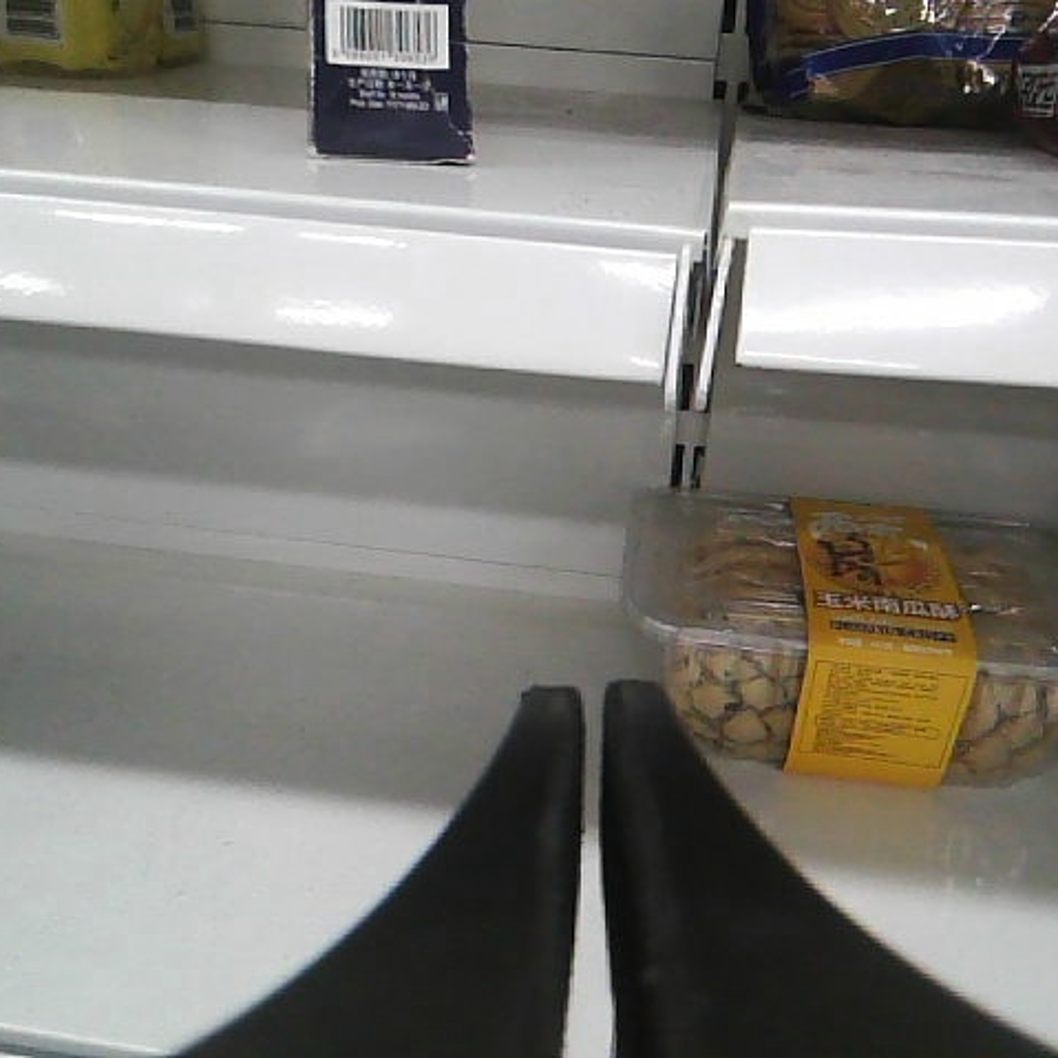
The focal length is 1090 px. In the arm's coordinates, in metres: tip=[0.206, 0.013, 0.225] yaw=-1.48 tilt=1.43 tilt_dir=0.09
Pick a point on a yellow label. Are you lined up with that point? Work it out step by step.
Yellow label: pixel (875, 639)
Spot straight below the gripper: below the picture
Error right in the picture ≈ 0.139 m
Error up in the picture ≈ 0.297 m
Picture right, in the arm's axes = (cos(yaw), sin(yaw)) = (cos(-1.48), sin(-1.48)) = (0.091, -0.996)
Picture up, in the arm's axes = (-sin(yaw), cos(yaw)) = (0.996, 0.091)
Move = error right × picture right + error up × picture up = 0.139 × (0.091, -0.996) + 0.297 × (0.996, 0.091) = (0.308, -0.111) m
Target = tip + move = (0.206, 0.013) + (0.308, -0.111) = (0.514, -0.098) m
Length of the move = √(0.308² + (-0.111)²) = 0.327 m
Lined up (within 0.02 m)? 0.327 ≥ 0.02, so no
